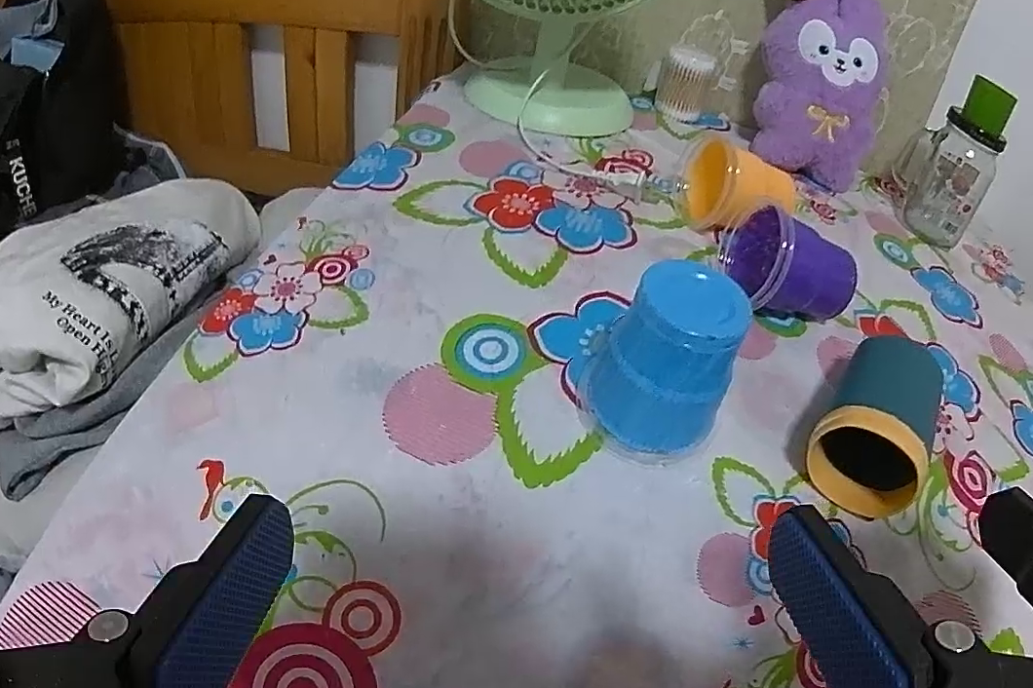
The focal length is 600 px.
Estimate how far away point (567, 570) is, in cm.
23.8
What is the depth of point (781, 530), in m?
0.11
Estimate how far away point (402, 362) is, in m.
0.31
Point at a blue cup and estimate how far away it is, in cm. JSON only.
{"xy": [665, 358], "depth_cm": 24.9}
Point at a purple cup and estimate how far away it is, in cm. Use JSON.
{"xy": [791, 265], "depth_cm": 33.4}
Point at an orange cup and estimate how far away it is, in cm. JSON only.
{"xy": [736, 183], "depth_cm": 40.2}
